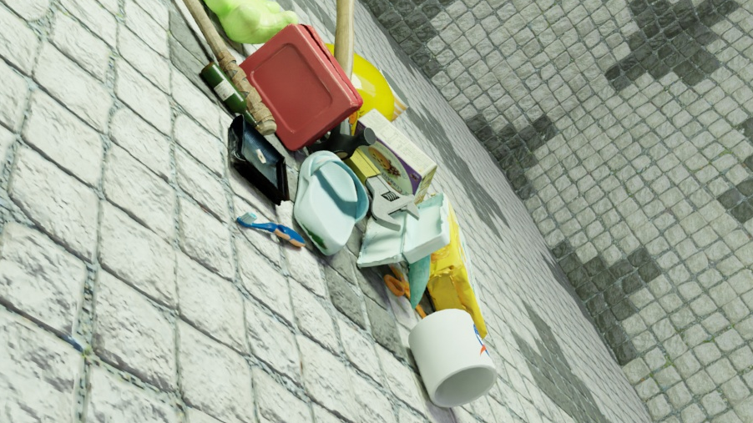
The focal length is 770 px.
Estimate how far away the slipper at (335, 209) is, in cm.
104.5
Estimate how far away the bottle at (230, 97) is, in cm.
101.3
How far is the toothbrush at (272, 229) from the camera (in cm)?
87.0
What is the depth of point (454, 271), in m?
1.225
